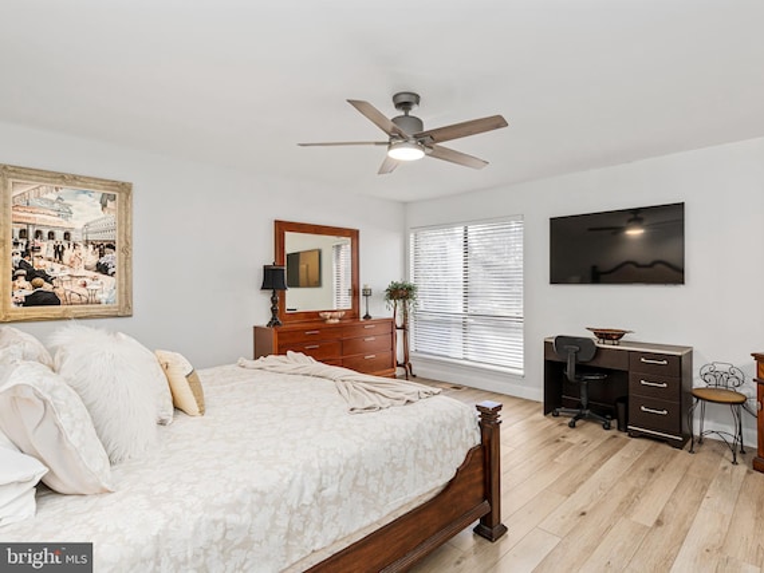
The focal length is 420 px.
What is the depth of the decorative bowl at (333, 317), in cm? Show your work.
Endpoints: (319, 315), (345, 314)
Actual size ≈ 33.0 cm
Apparent size = sqrt((345 - 319)^2 + (315 - 314)^2) = 26 px
Distance from the camera = focal length * actual size / apparent size = 420 * 33.0 / 26 = 533.1 cm
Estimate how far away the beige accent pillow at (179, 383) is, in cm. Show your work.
Endpoints: (170, 351), (194, 416)
Actual size ≈ 35.1 cm
Apparent size = sqrt((194 - 170)^2 + (416 - 351)^2) = 69 px
Distance from the camera = focal length * actual size / apparent size = 420 * 35.1 / 69 = 213.7 cm
